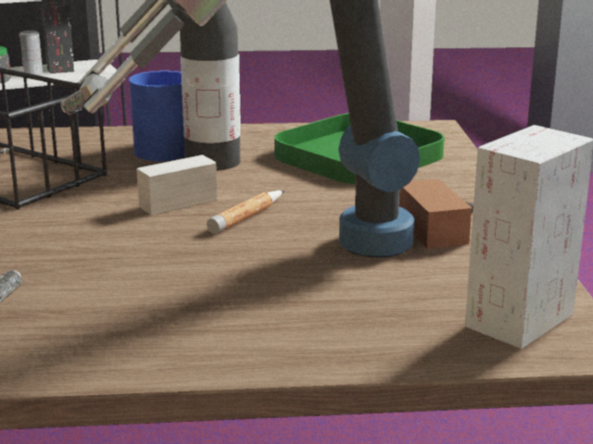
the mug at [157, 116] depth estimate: 135.7 cm
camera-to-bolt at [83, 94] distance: 89.9 cm
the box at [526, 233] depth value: 85.6 cm
